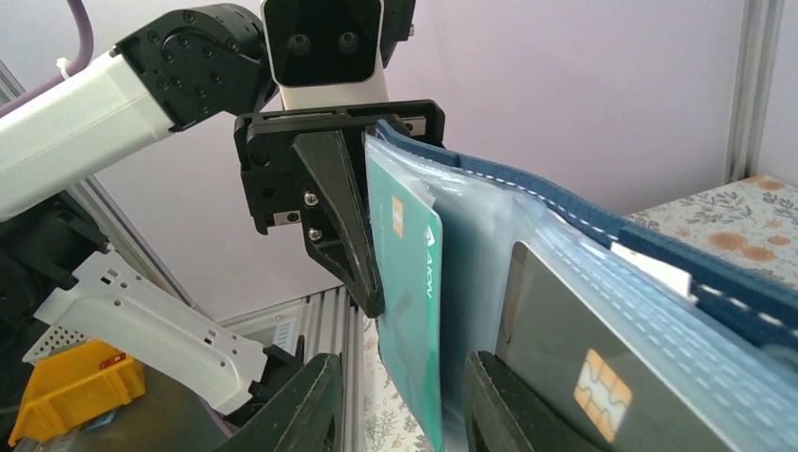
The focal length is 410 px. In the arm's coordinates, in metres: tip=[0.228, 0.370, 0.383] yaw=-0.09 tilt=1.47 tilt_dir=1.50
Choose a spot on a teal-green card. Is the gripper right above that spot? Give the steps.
Teal-green card: at (408, 273)
Going straight down, the gripper lands at: (437, 437)
Error right in the picture: about 0.004 m
Error up in the picture: about 0.023 m
Picture right, in the arm's axes = (cos(yaw), sin(yaw)) = (cos(-0.09), sin(-0.09)) = (0.996, -0.090)
Picture up, in the arm's axes = (-sin(yaw), cos(yaw)) = (0.090, 0.996)
Move = error right * picture right + error up * picture up = 0.004 * (0.996, -0.090) + 0.023 * (0.090, 0.996) = (0.006, 0.023) m
New position = tip + move = (0.228, 0.370) + (0.006, 0.023) = (0.234, 0.393) m
Length of the move = sqrt(0.006^2 + 0.023^2) = 0.024 m
Lined up (within 0.02 m)? 0.024 >= 0.02, so no
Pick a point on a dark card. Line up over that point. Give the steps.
Dark card: at (564, 367)
Going straight down, the gripper lands at: (437, 437)
Error right in the picture: about 0.032 m
Error up in the picture: about -0.019 m (measured parallel to the ground, though from here the point appears above the landing spot)
Picture right, in the arm's axes = (cos(yaw), sin(yaw)) = (cos(-0.09), sin(-0.09)) = (0.996, -0.090)
Picture up, in the arm's axes = (-sin(yaw), cos(yaw)) = (0.090, 0.996)
Move = error right * picture right + error up * picture up = 0.032 * (0.996, -0.090) + (-0.019) * (0.090, 0.996) = (0.030, -0.022) m
New position = tip + move = (0.228, 0.370) + (0.030, -0.022) = (0.258, 0.348) m
Length of the move = sqrt(0.030^2 + (-0.022)^2) = 0.037 m
Lined up already (within 0.02 m)? 0.037 >= 0.02, so no
